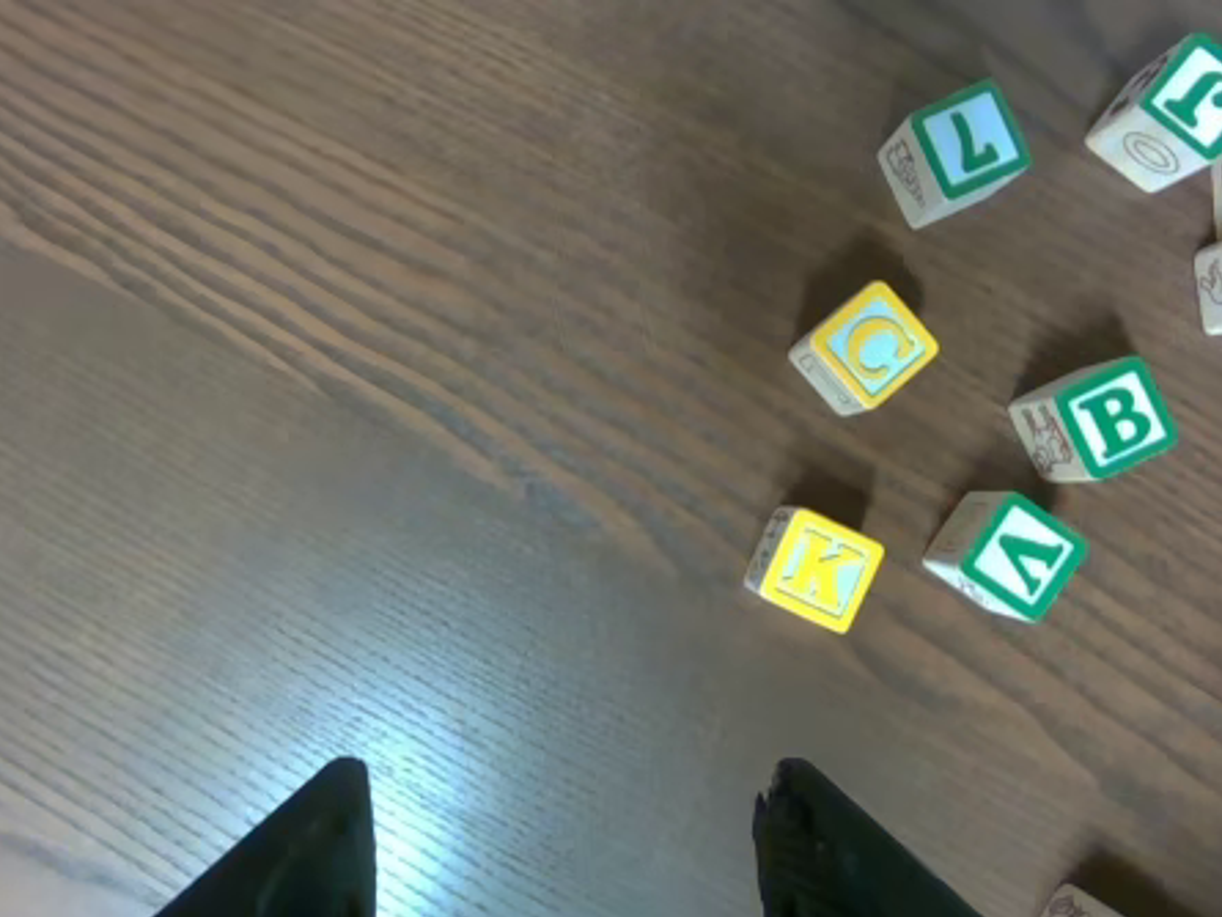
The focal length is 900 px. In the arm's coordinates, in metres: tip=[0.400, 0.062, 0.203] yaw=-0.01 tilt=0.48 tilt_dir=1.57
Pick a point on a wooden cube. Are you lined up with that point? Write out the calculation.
Wooden cube: at (1190, 100)
Where the gripper would land: (557, 609)
Gap right in the image ~ 0.192 m
Gap up in the image ~ 0.162 m
Image right, in the arm's axes = (cos(yaw), sin(yaw)) = (cos(-0.01), sin(-0.01)) = (1.000, -0.010)
Image up, in the arm's axes = (-sin(yaw), cos(yaw)) = (0.010, 1.000)
Move = gap right * image right + gap up * image up = 0.192 * (1.000, -0.010) + 0.162 * (0.010, 1.000) = (0.194, 0.160) m
Goal = tip + move = (0.400, 0.062) + (0.194, 0.160) = (0.594, 0.222) m
Length of the move = sqrt(0.194**2 + 0.160**2) = 0.251 m
Lined up (within 0.02 m)? 0.251 >= 0.02, so no
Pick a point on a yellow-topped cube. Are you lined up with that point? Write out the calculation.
Yellow-topped cube: at (816, 561)
Where the gripper would land: (557, 609)
Gap right in the image ~ 0.080 m
Gap up in the image ~ 0.019 m
Image right, in the arm's axes = (cos(yaw), sin(yaw)) = (cos(-0.01), sin(-0.01)) = (1.000, -0.010)
Image up, in the arm's axes = (-sin(yaw), cos(yaw)) = (0.010, 1.000)
Move = gap right * image right + gap up * image up = 0.080 * (1.000, -0.010) + 0.019 * (0.010, 1.000) = (0.080, 0.018) m
Goal = tip + move = (0.400, 0.062) + (0.080, 0.018) = (0.480, 0.080) m
Length of the move = sqrt(0.080**2 + 0.018**2) = 0.082 m
Lined up (within 0.02 m)? 0.082 >= 0.02, so no
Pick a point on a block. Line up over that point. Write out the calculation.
Block: at (866, 352)
Where the gripper would land: (557, 609)
Gap right in the image ~ 0.094 m
Gap up in the image ~ 0.083 m
Image right, in the arm's axes = (cos(yaw), sin(yaw)) = (cos(-0.01), sin(-0.01)) = (1.000, -0.010)
Image up, in the arm's axes = (-sin(yaw), cos(yaw)) = (0.010, 1.000)
Move = gap right * image right + gap up * image up = 0.094 * (1.000, -0.010) + 0.083 * (0.010, 1.000) = (0.095, 0.082) m
Goal = tip + move = (0.400, 0.062) + (0.095, 0.082) = (0.495, 0.144) m
Length of the move = sqrt(0.095**2 + 0.082**2) = 0.125 m
Lined up before the move (within 0.02 m)? 0.125 >= 0.02, so no
